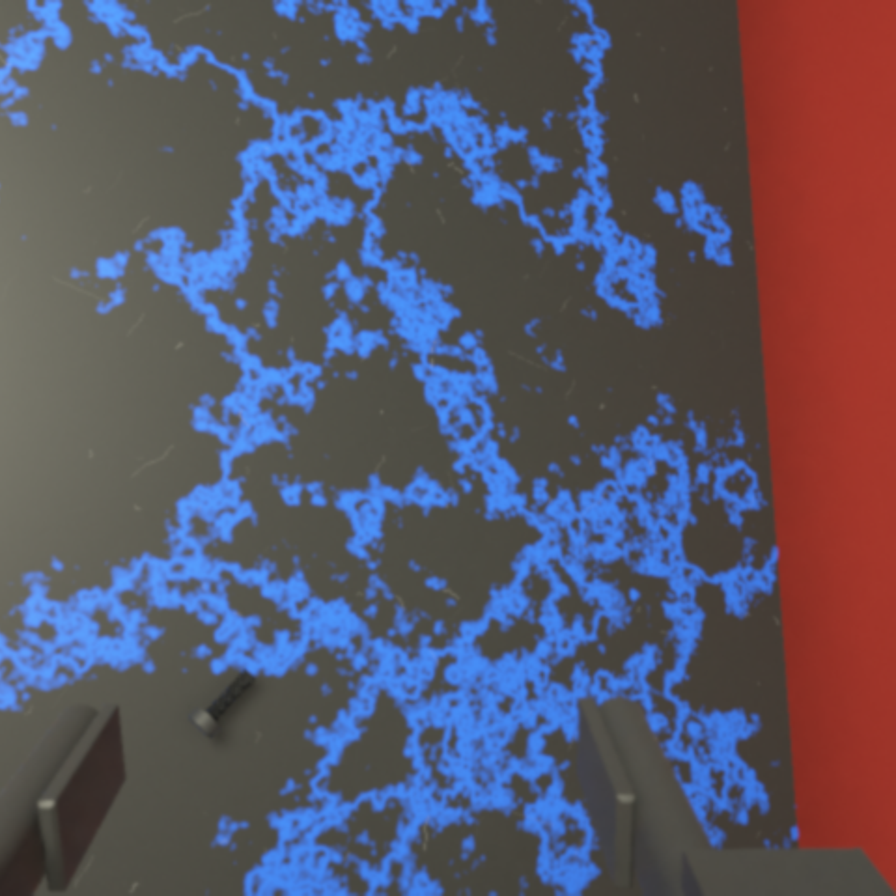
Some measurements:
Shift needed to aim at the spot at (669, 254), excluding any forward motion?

Move 11.7 cm to the right and 6.8 cm up.

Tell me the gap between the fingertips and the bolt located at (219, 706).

My estimate: 14.7 cm.

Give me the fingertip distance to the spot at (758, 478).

It measures 28.7 cm.

